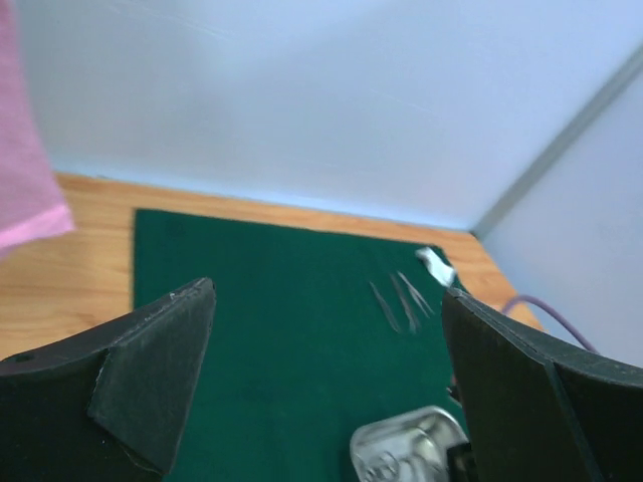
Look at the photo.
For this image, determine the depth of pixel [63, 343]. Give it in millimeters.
86 millimetres

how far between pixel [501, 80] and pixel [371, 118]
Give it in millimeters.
254 millimetres

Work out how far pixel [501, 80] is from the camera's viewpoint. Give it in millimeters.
695 millimetres

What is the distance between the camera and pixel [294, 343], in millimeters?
499 millimetres

